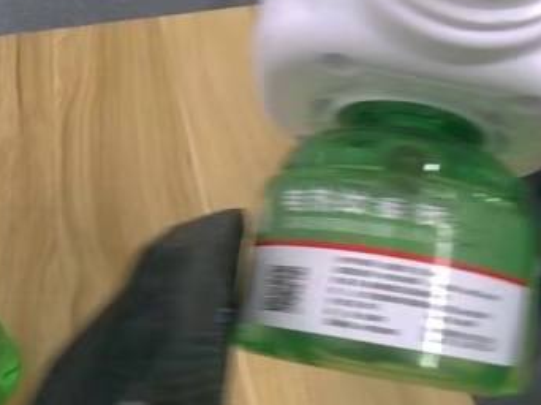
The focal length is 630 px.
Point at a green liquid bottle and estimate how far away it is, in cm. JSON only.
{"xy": [391, 264], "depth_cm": 7.4}
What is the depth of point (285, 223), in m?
0.081
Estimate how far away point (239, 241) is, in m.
0.081
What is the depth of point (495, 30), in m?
0.069
